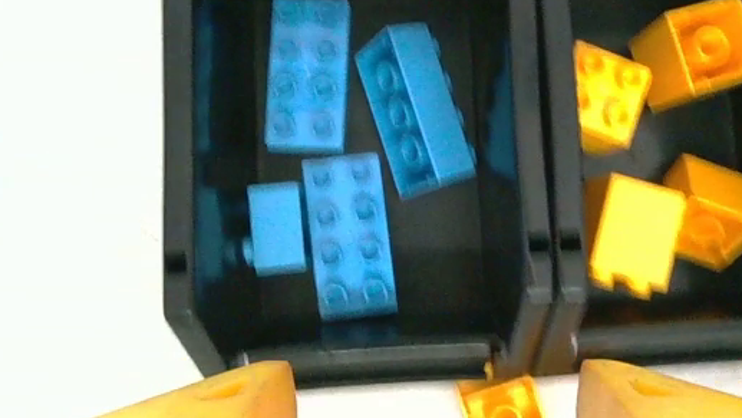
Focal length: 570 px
1. To set a sponge in the same half of the image as the yellow lego located at (699,50), should the robot put it in the left or right half?
Right.
2. Suppose the yellow lego located at (699,50) stays put and the light blue brick located at (310,26) is blown away from it. Would the light blue brick located at (310,26) drift to the right in the photo?
No.
